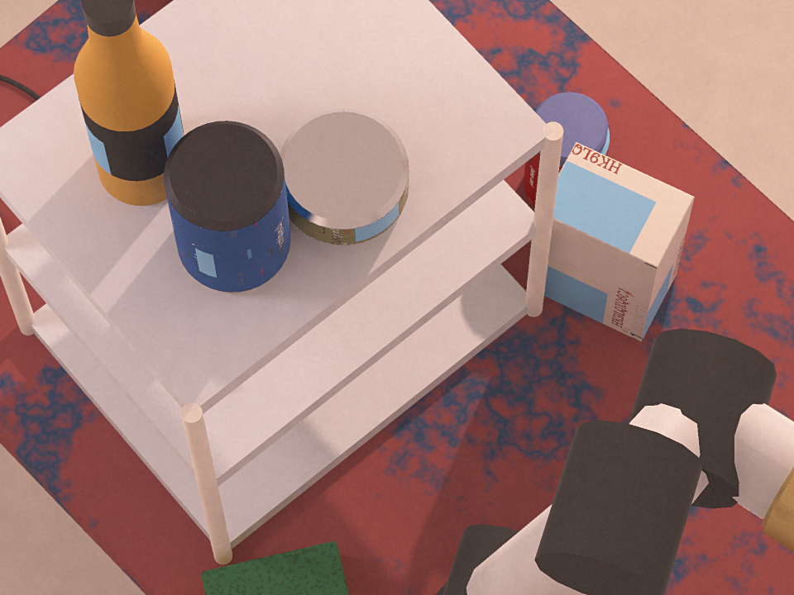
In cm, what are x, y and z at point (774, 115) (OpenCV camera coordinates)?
(39.5, -19.1, 293.4)

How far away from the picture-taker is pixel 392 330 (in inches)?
77.29

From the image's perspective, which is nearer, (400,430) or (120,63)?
(120,63)

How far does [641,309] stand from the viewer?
2083 mm

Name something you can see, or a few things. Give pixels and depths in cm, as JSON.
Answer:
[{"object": "bottle", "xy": [126, 102], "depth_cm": 169.6}]

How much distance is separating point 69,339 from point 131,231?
0.317 metres

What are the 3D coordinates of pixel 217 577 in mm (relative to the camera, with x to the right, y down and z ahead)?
(-130, 204, 2042)

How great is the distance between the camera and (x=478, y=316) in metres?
2.130

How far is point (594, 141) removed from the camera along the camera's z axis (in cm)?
208.0

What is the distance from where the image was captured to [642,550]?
5.391ft

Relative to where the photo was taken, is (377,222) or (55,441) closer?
(377,222)

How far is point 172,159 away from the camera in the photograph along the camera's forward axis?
5.657 ft

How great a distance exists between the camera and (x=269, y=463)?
6.850 feet

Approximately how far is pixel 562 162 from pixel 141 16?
386 mm

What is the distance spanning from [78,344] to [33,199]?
305 millimetres

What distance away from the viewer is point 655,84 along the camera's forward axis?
116.04 inches

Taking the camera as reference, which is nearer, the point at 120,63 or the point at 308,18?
the point at 120,63

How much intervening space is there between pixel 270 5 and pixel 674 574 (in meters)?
0.529
